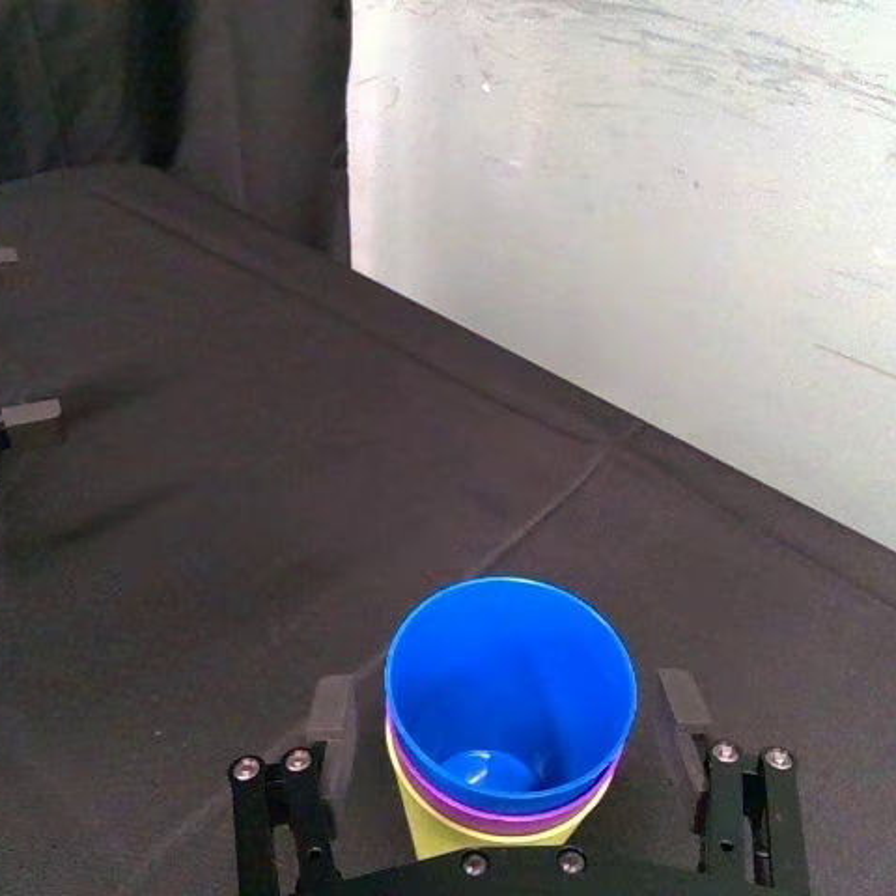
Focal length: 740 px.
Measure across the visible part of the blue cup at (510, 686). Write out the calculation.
Actual size: about 6.3 cm
Edges: (510, 577), (510, 814)
Size in pixels = 814 - 577 = 237 px
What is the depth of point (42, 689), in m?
0.289
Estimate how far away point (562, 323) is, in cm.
79.9
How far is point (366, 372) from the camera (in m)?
0.468
